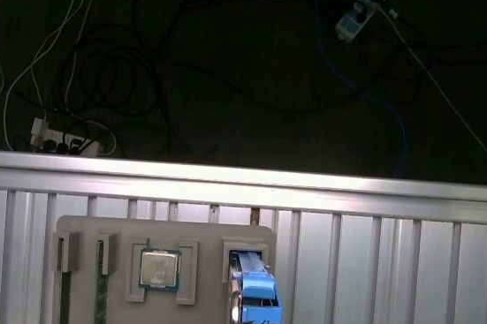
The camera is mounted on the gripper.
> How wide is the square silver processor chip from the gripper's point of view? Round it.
My estimate is 4 centimeters.
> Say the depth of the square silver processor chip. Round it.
The camera is 32 centimeters from the square silver processor chip.
